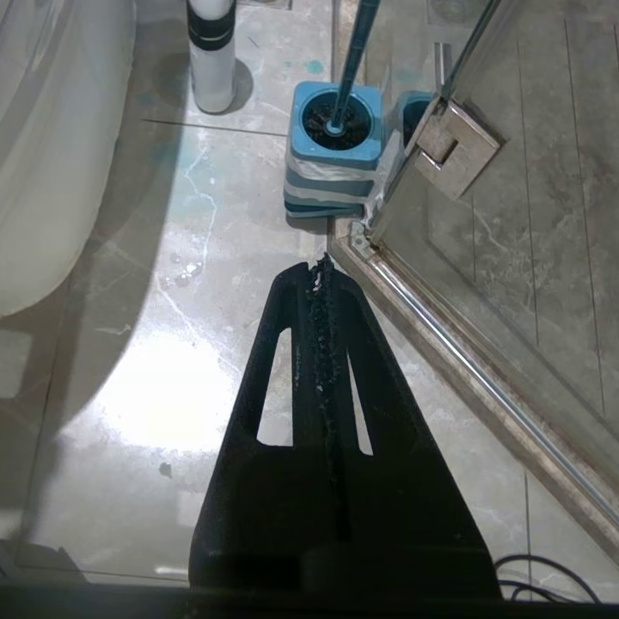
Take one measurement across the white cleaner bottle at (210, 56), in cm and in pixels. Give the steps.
Real size ≈ 5.6 cm
Endpoints: (190, 56), (234, 56)
Size in the image = 234 − 190 = 44 px
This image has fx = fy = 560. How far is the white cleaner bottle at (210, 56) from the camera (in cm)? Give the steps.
Distance = focal length × real size / size in the image = 560 × 5.6 / 44 = 71.3 cm
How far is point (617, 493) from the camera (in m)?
0.61
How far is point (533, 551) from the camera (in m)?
0.62
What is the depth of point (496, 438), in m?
0.67
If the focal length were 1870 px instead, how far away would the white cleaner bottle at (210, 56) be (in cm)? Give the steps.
Distance = focal length × real size / size in the image = 1870 × 5.6 / 44 = 238.0 cm
